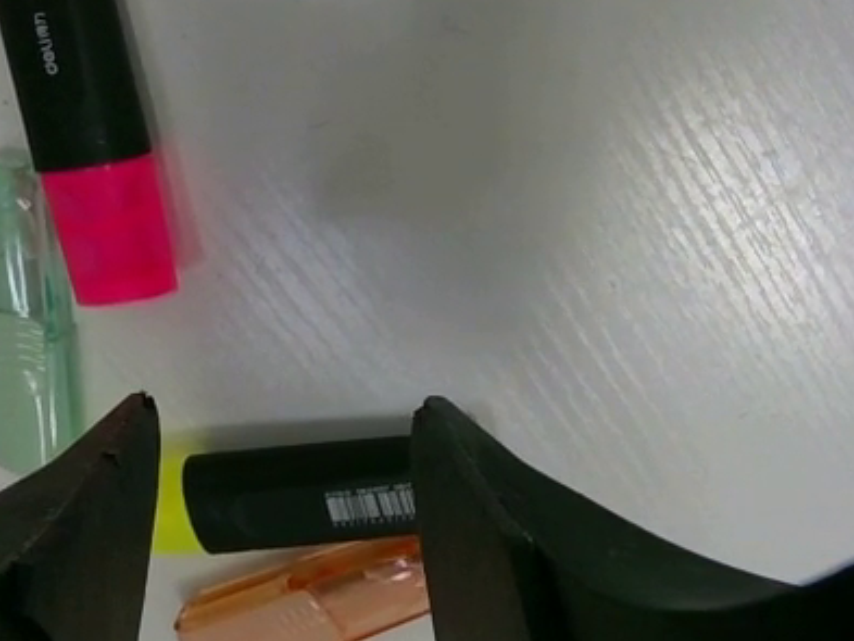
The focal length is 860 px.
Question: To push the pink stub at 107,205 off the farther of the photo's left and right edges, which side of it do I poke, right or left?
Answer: Left.

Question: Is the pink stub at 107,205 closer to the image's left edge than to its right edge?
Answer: Yes.

